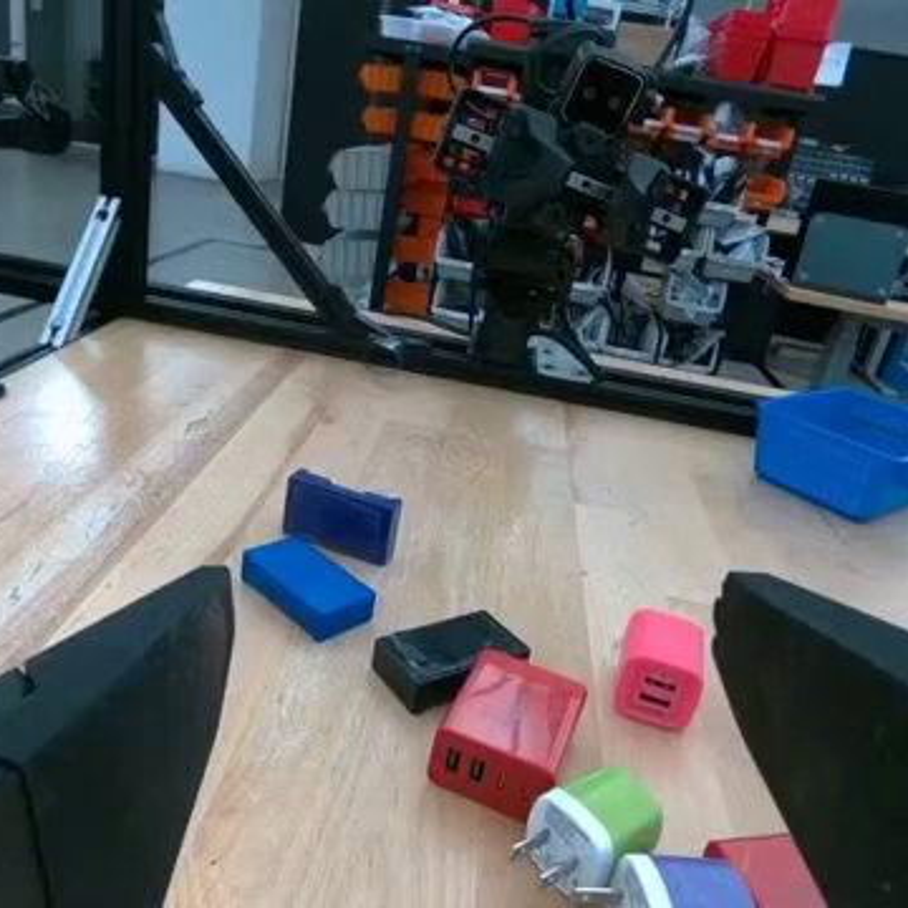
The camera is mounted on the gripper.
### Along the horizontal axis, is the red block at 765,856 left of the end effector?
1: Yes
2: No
2

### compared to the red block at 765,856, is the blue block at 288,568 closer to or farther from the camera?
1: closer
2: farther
2

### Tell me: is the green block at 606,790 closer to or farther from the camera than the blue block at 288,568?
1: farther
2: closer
2

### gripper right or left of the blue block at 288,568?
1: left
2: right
2

